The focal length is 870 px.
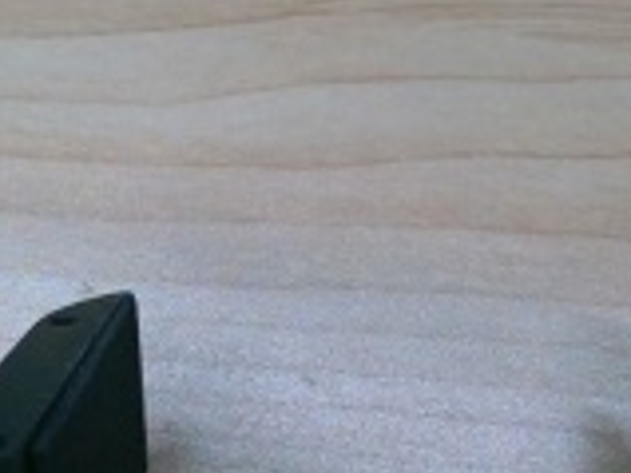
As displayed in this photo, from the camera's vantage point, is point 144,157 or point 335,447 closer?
point 335,447

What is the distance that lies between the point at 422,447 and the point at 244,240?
0.04 metres

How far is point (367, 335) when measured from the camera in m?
0.11

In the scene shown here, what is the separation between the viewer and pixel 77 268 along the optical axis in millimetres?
120

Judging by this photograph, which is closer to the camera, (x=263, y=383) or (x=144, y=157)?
(x=263, y=383)

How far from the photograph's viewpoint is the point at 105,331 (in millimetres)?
83

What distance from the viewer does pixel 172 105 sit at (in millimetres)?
137

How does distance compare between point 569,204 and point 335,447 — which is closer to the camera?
point 335,447

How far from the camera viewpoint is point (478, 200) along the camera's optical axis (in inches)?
5.00

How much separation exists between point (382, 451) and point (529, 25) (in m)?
0.08

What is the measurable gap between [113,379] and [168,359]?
30 millimetres

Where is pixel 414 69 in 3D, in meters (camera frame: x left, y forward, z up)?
(-0.016, 0.142, 0.026)

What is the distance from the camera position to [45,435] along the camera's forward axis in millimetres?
65

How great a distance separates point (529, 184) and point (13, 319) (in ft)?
0.25

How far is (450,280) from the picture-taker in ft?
0.39

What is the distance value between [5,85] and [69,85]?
0.033 feet

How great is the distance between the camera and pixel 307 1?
0.495 feet

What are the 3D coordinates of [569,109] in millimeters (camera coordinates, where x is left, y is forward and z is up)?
(-40, 137, 20)

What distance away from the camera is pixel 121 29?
0.482ft

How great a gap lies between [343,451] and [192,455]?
1.9 centimetres

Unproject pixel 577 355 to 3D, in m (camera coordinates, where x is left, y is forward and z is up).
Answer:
(-0.035, 0.112, -0.016)
